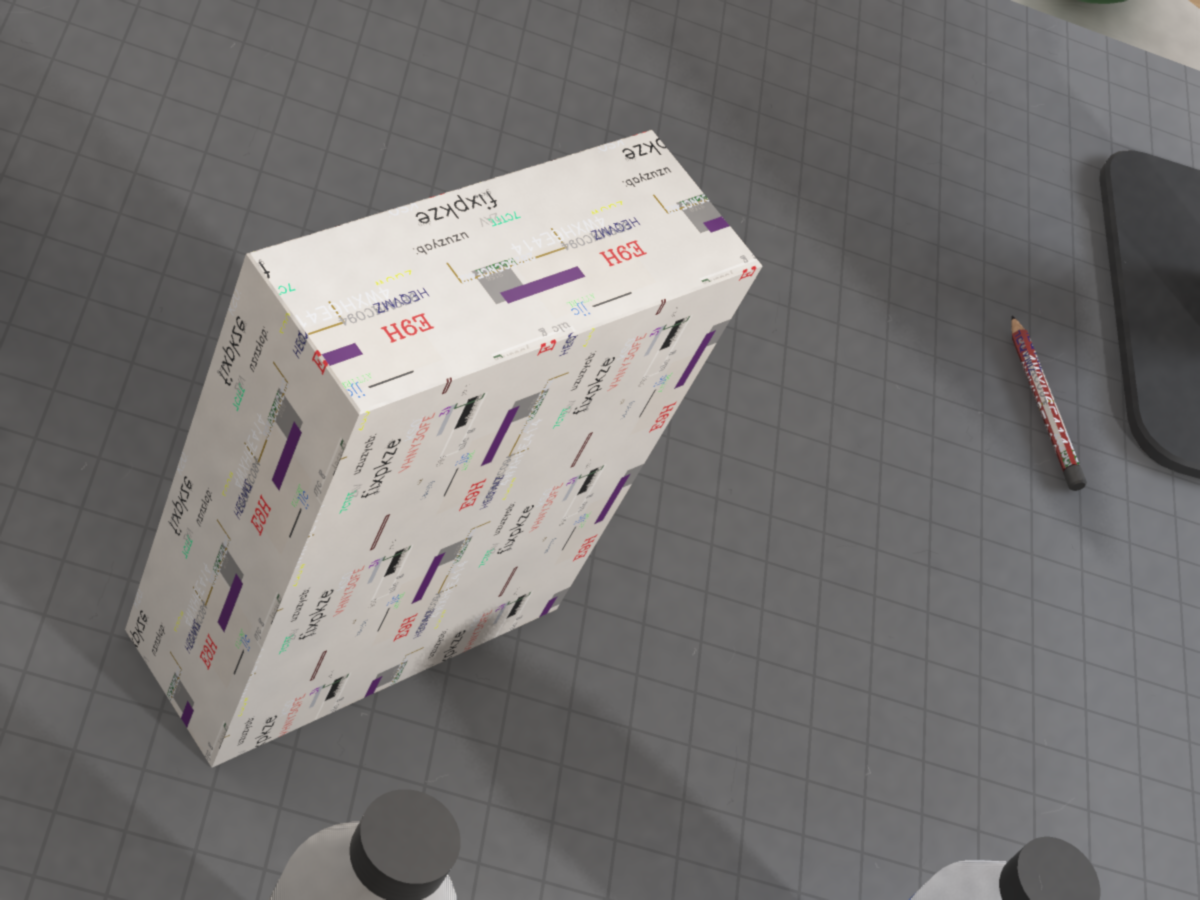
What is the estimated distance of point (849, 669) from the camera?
3.042ft

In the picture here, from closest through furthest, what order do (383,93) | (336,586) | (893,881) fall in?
(336,586) < (893,881) < (383,93)

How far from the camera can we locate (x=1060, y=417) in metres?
1.05

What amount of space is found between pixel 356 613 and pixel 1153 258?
1.829 feet

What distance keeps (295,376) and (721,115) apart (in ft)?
1.64

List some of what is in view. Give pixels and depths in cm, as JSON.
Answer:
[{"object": "box", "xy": [424, 432], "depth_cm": 67.4}]

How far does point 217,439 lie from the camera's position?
711mm

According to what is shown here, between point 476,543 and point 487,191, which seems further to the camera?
point 476,543

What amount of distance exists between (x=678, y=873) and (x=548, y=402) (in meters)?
0.22

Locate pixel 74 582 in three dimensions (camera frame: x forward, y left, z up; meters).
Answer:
(0.827, 0.199, -0.050)

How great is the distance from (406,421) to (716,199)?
44.4 cm

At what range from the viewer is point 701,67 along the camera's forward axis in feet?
3.70

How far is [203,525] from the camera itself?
0.74 m

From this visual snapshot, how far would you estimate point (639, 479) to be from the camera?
950 millimetres

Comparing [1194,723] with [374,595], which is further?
[1194,723]

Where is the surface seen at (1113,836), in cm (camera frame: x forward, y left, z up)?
(92.2, -21.7, -16.3)

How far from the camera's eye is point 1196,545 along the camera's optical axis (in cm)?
104.3

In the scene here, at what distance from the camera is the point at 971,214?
1131 mm
